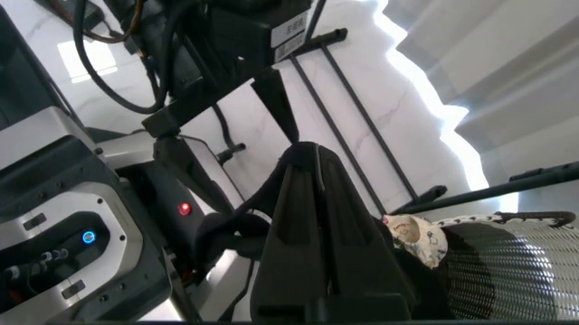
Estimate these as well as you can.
What's the range from the camera to the spot at pixel <479, 290>?
A) 20.7 inches
B) 12.5 inches
C) 34.2 inches
-> C
How far apart, point to point, are the spot at pixel <453, 138> and the spot at pixel <23, 122>?
A) 102.8 inches
B) 49.5 inches
-> B
Taking 8 inches as the threshold, is the spot at pixel <23, 122> beyond it from the camera?
A) Yes
B) No
-> A
From where the camera stands, is the spot at pixel <242, 264> or the spot at pixel <383, 39> closer?
A) the spot at pixel <242, 264>
B) the spot at pixel <383, 39>
-> A
depth from camera for the spot at pixel <375, 135>
A) 23.4 inches
B) 42.6 inches
-> B
Estimate the distance from the camera to the spot at pixel <453, 138>.
A) 44.7 inches
B) 28.8 inches
-> A
Looking at this photo, what's the depth of the spot at pixel <245, 173>?
A) 17.6 inches
B) 25.6 inches
C) 12.2 inches
D) 37.1 inches
-> D
